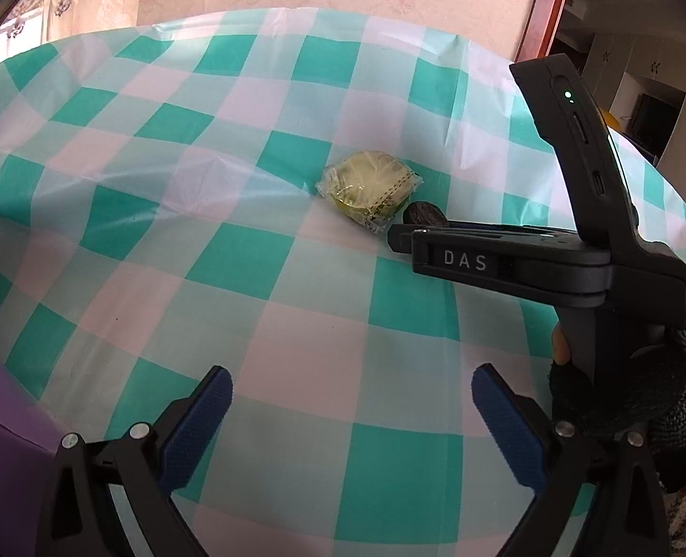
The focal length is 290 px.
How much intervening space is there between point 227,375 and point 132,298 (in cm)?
9.5

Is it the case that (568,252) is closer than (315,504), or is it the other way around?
(568,252)

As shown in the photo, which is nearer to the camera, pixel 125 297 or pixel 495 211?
pixel 125 297

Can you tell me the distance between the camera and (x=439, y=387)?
14.0cm

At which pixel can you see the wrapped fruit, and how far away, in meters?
(370,189), 0.201 meters

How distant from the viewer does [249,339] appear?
5.64 inches

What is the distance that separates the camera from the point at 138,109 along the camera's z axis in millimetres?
184

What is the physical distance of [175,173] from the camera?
0.18m

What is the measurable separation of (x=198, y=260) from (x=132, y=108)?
0.17 m

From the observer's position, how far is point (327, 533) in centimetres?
8.5

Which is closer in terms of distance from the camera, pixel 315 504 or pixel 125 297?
pixel 315 504

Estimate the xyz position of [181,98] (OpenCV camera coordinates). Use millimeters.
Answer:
(-155, -173, 210)

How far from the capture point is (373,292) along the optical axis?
0.18 m

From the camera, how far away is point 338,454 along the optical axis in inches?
4.37

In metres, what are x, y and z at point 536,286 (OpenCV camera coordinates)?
(0.064, 0.002, 0.082)

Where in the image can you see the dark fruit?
(423, 213)

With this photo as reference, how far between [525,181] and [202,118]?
0.31 meters

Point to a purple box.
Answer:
(7,402)

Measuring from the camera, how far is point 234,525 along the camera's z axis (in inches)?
3.17

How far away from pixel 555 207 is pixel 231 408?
1.062ft
